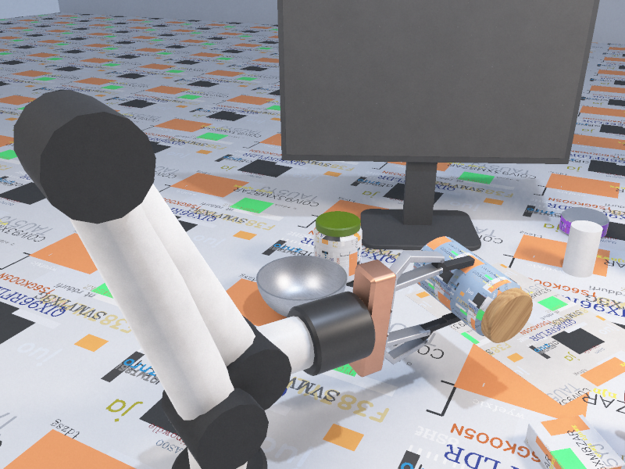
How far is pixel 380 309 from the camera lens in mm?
633

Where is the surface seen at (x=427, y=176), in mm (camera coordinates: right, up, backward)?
(217, 109, -1112)

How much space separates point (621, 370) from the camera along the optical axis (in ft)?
2.53

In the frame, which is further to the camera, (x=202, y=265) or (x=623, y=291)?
(x=623, y=291)

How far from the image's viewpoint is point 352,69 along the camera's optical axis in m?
1.02

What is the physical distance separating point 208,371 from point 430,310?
481 millimetres

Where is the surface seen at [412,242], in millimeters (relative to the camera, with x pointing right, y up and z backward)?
(183, -15, -1087)

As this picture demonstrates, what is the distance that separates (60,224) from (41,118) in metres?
0.88

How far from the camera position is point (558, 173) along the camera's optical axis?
57.11 inches

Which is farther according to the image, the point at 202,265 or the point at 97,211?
the point at 202,265

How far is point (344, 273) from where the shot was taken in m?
0.89

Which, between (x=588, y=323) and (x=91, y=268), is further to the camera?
(x=91, y=268)

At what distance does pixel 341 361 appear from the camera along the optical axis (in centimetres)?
61.1

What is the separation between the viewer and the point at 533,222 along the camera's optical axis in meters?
1.19

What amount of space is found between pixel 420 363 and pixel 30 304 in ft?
1.97

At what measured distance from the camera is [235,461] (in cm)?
54.0

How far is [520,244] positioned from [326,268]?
15.91 inches

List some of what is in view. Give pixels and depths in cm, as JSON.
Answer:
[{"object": "bowl", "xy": [299, 281], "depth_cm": 94.4}, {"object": "jar", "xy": [339, 240], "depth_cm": 93.3}]
